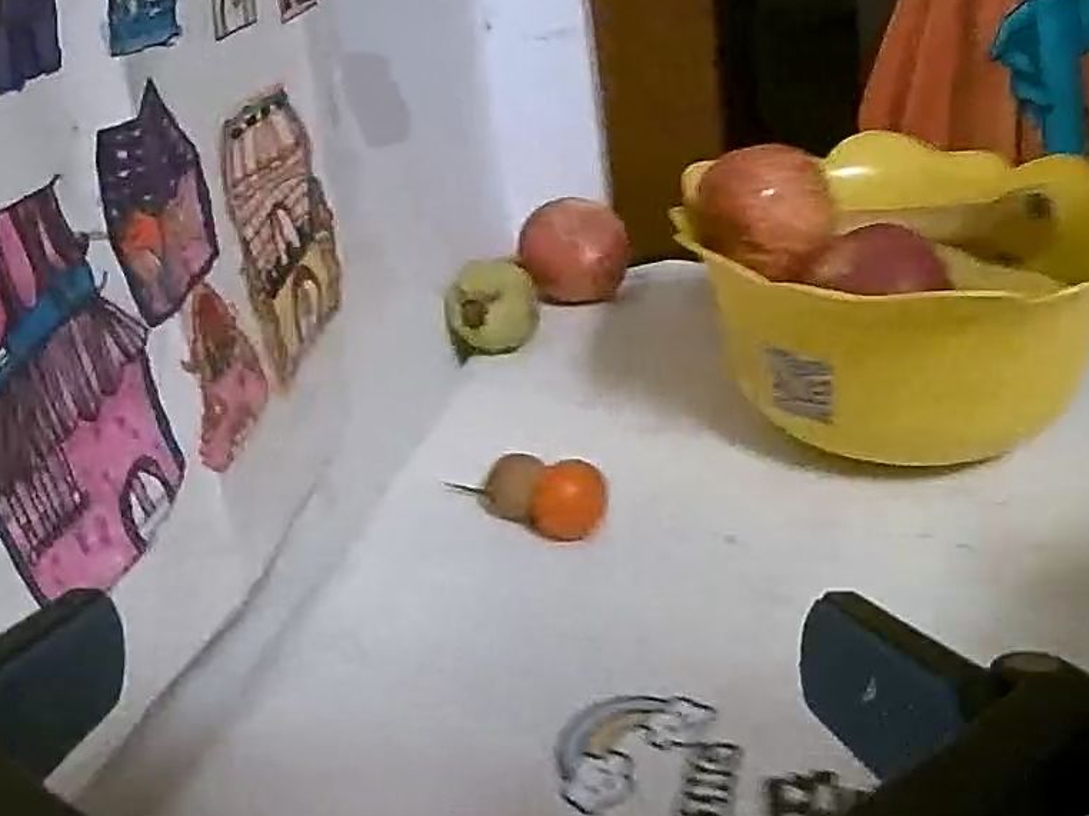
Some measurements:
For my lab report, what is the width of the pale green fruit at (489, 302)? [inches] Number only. 2.0
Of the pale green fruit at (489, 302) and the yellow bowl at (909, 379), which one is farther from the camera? pale green fruit
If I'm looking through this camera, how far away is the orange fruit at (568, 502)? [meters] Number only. 0.409
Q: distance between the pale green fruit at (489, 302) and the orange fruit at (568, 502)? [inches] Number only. 7.2
